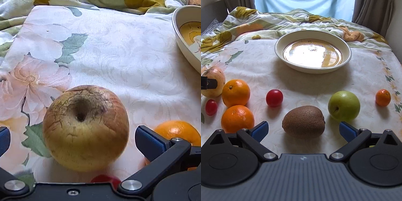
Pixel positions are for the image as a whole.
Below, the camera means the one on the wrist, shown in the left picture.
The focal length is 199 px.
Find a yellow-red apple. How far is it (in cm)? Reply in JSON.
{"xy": [86, 128], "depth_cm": 13.7}
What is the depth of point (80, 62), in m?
0.253
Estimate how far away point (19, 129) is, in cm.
19.6
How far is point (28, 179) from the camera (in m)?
0.165
